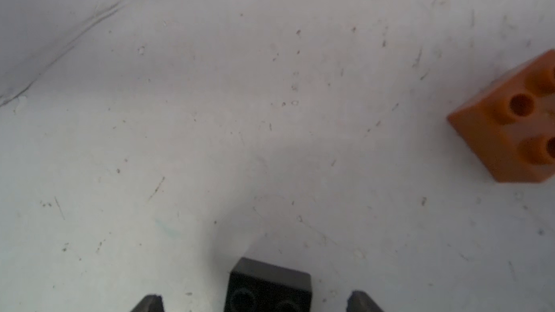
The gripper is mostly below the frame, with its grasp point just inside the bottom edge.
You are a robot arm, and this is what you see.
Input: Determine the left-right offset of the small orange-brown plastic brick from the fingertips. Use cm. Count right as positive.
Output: +9.8
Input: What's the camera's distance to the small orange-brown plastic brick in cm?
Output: 9.2
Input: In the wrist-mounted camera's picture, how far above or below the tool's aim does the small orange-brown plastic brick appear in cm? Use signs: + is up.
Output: +5.8
